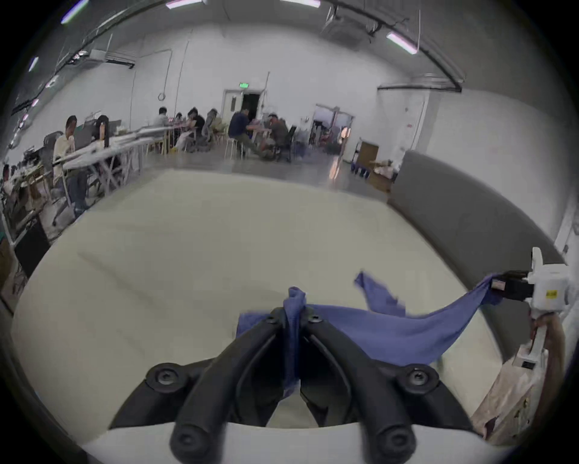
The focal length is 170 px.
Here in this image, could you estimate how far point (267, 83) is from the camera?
4.628 metres

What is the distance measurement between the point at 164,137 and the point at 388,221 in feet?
15.957

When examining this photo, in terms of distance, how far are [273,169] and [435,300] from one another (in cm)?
340.6

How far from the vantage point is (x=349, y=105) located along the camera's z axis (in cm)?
536.3

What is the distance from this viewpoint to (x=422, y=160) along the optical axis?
0.911 meters

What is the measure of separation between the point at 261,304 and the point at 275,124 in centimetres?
402.3

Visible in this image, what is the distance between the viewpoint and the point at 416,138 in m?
5.162

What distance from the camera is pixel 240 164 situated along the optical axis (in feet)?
10.792

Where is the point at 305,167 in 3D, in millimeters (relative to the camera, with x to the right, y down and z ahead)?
(405, -1666, 4174)

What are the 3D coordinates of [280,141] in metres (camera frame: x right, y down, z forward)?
(-0.228, -2.126, 3.644)

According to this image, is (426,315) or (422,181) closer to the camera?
(426,315)

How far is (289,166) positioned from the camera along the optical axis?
152.08 inches

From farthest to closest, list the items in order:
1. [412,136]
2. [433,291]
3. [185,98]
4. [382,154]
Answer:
[382,154] → [412,136] → [185,98] → [433,291]

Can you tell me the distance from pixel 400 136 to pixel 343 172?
4421 millimetres

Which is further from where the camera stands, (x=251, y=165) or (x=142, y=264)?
(x=251, y=165)

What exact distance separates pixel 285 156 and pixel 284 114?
2.675 m

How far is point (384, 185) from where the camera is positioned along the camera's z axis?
13.273 feet

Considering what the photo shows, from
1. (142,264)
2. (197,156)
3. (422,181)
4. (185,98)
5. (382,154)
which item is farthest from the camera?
(382,154)

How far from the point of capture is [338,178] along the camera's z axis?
13.268ft

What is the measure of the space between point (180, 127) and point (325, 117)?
5161mm

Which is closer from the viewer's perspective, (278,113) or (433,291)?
(433,291)

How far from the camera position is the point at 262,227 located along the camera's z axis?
0.658 m

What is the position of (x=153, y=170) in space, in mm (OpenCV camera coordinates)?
(-1033, -466, 974)
